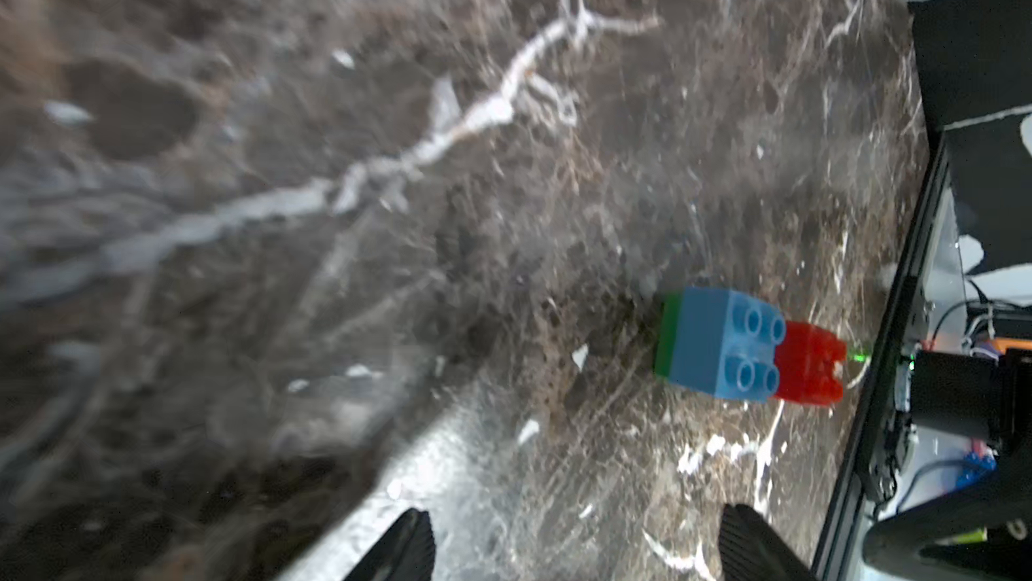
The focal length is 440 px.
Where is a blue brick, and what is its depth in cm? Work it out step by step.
Location: (732, 329)
Edge pixels: (673, 336), (774, 351)
Span in pixels = √((774 - 673)² + (351 - 336)²) = 102 px
Real span ≈ 3.5 cm
Distance = focal length · real span / span in pixels = 440 · 3.5 / 102 = 15.1 cm
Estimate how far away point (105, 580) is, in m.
0.077
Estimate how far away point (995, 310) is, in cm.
63.0
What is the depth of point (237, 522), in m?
0.089
